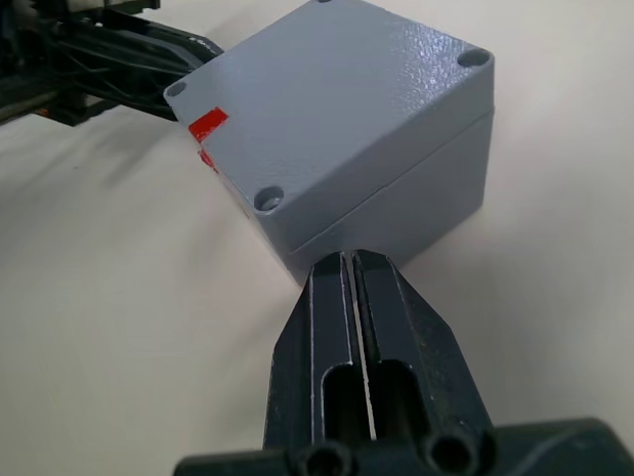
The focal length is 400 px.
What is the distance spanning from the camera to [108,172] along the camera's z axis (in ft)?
0.607

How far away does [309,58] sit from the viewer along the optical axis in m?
0.109

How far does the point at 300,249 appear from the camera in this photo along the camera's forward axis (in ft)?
0.305

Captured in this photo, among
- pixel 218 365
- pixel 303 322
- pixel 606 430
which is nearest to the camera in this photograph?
pixel 606 430

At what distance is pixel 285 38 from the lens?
0.119m

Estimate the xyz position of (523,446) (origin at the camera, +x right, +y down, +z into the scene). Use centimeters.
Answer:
(2.5, 2.5, 4.7)

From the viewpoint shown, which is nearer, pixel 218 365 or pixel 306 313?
pixel 306 313

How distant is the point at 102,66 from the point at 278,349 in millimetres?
126

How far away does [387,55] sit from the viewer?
0.100m

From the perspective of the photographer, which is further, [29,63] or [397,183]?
[29,63]

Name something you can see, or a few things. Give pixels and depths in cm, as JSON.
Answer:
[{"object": "lid", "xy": [330, 94], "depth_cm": 9.8}]

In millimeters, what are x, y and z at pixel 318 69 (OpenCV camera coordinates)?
(0, -45, 105)

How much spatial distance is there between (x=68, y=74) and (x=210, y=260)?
0.291 feet

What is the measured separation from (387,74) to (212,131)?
0.150ft

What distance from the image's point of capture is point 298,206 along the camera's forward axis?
0.276ft

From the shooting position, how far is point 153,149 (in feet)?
0.624

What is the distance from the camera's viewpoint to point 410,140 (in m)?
0.089
